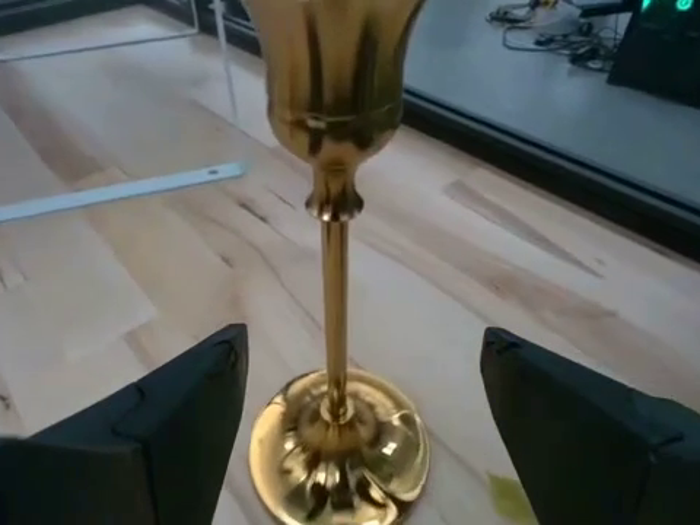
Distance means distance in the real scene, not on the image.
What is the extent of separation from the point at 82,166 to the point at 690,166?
2.215m

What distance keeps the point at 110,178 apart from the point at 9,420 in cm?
17.9

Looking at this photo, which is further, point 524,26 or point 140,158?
point 524,26

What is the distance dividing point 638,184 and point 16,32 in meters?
0.655

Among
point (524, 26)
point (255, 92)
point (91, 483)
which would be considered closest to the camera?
point (91, 483)

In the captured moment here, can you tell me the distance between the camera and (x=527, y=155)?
1.013ft

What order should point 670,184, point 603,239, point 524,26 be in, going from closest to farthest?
point 603,239
point 670,184
point 524,26

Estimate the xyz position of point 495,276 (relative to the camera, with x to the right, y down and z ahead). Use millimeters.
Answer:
(76, 7, 252)

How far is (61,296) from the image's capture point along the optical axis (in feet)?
0.777

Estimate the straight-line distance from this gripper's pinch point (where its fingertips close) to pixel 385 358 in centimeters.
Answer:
10.8

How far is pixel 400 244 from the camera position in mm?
269

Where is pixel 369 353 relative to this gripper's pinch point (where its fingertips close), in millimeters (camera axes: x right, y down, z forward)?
(5, 22, 107)

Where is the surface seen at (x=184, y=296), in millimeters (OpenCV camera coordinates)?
(-85, 18, 238)

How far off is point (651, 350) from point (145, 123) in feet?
1.211

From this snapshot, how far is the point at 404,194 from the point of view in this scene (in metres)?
0.301

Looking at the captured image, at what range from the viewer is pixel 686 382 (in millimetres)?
210

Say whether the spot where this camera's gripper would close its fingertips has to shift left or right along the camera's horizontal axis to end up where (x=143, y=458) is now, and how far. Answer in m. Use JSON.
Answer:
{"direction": "left", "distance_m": 0.029}

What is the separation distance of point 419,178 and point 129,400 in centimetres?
27.0

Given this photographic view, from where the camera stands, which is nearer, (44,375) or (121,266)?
(44,375)

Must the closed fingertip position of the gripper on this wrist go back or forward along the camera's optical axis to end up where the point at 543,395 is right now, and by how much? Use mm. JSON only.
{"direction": "back", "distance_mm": 28}

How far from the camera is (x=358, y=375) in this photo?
0.203m

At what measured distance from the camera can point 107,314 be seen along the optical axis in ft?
0.750

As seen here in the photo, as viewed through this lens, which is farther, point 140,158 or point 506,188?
point 140,158

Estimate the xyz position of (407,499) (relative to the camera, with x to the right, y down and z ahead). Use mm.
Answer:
(20, 85, 169)

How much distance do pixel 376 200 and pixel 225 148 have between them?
126 millimetres

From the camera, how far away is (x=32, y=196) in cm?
30.0

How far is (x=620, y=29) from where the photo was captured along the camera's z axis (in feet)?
9.209
